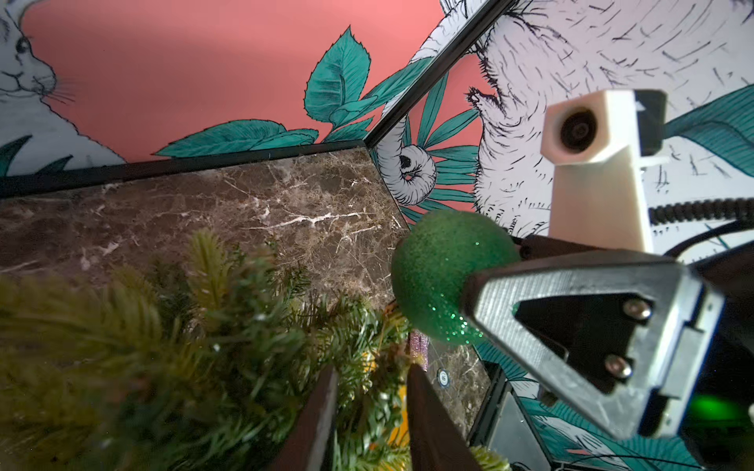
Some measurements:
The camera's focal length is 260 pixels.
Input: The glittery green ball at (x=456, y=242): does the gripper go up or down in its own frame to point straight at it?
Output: Up
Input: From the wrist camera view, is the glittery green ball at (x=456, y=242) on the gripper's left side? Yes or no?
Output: No
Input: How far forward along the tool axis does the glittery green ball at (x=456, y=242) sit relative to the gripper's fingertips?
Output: 0.027 m
